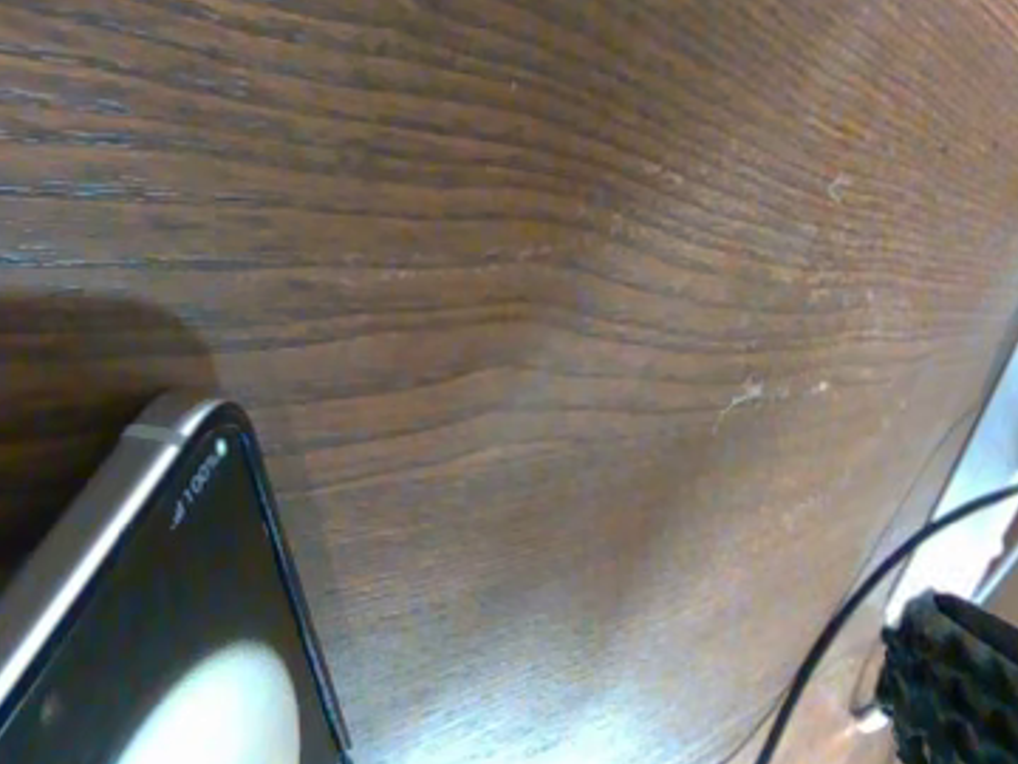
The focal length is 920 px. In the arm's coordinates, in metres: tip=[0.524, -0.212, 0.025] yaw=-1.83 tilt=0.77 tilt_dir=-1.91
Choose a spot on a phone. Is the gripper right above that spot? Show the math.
Phone: pixel (131, 700)
Spot straight below the gripper: (277, 470)
Error right in the picture ≈ -0.029 m
Error up in the picture ≈ -0.003 m
Picture right, in the arm's axes = (cos(yaw), sin(yaw)) = (cos(-1.83), sin(-1.83)) = (-0.256, -0.967)
Picture up, in the arm's axes = (-sin(yaw), cos(yaw)) = (0.967, -0.256)
Move = error right × picture right + error up × picture up = -0.029 × (-0.256, -0.967) + (-0.003) × (0.967, -0.256) = (0.005, 0.029) m
New position = tip + move = (0.524, -0.212) + (0.005, 0.029) = (0.529, -0.183) m
Length of the move = √(0.005² + 0.029²) = 0.029 m
Lined up (within 0.02 m)? 0.029 ≥ 0.02, so no
